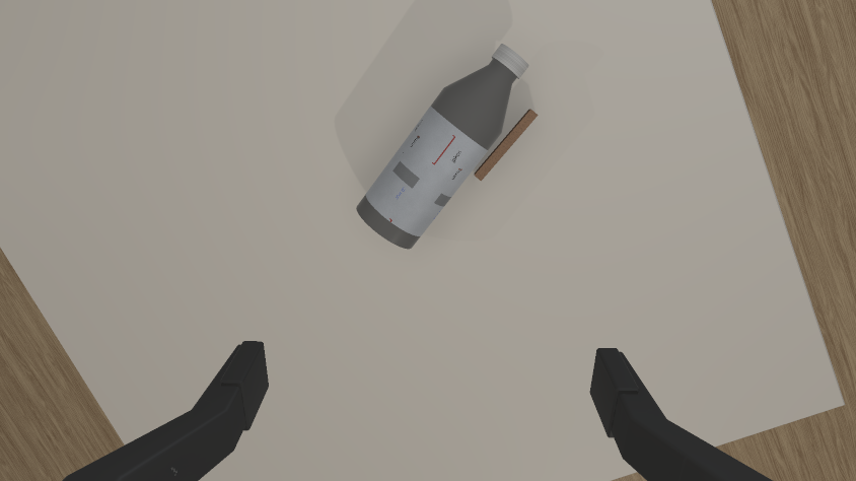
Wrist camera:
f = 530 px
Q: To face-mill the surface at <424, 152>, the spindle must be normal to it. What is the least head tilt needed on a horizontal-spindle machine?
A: about 70 degrees
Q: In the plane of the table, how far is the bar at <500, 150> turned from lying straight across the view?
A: about 50 degrees
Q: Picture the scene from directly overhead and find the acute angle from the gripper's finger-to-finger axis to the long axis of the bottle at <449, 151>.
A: about 54 degrees
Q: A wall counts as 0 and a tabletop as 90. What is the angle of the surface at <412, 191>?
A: about 89 degrees
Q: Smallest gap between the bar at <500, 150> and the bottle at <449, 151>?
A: about 8 mm
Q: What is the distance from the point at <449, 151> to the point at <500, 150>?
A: about 63 mm
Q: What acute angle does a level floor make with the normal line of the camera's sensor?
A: about 75 degrees
